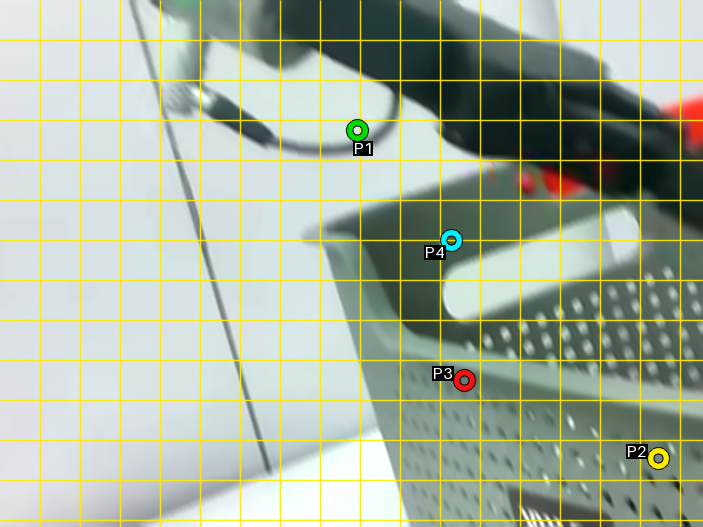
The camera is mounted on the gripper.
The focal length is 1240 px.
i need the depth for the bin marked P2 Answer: About 12.9 inches.
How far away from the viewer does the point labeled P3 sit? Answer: About 16.1 inches.
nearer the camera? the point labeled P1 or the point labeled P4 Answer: The point labeled P4.
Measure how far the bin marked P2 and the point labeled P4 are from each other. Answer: About 9.4 inches.
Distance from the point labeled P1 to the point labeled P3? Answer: About 19.3 inches.
